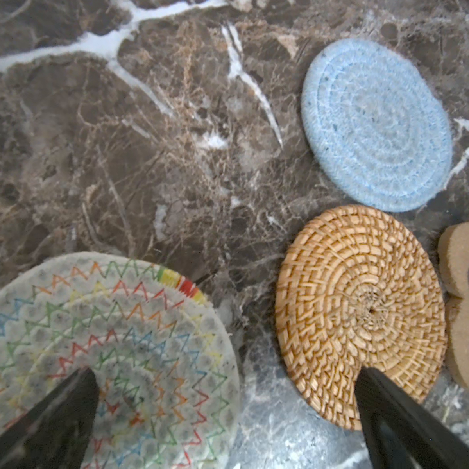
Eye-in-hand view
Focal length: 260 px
Lateral shift needed to align the end effector with the cream coaster at (82, 345) in m?
Left 0.05 m.
Along the tool's up/down axis, how far is the cream coaster at (82, 345) from the gripper's pointing line in m?
Up 0.01 m.
